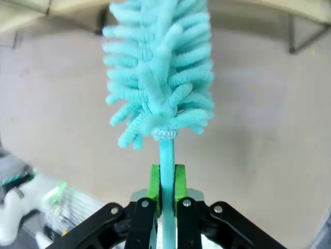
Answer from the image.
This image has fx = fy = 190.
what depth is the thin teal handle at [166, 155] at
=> About 4.6 inches
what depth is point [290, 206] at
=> About 12.8 inches
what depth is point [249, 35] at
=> About 11.8 inches
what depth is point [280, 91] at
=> About 11.9 inches
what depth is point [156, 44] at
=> About 3.8 inches
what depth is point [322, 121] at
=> About 11.1 inches
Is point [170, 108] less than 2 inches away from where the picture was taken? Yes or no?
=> No
